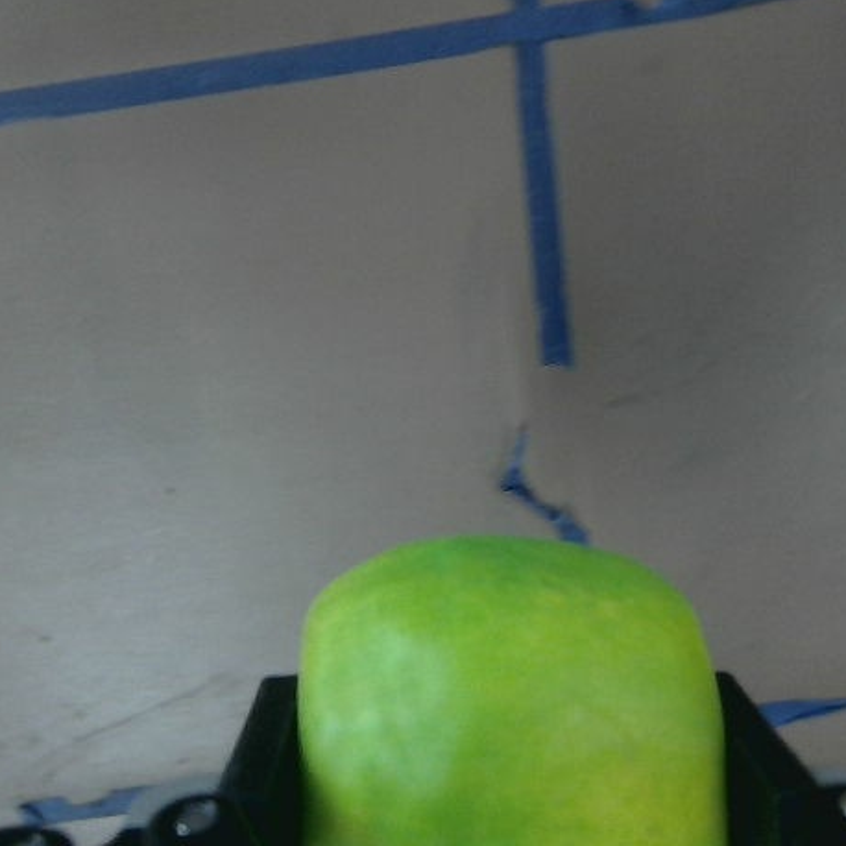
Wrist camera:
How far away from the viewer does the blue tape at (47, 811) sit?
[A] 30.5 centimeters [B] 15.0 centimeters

[A] 30.5 centimeters

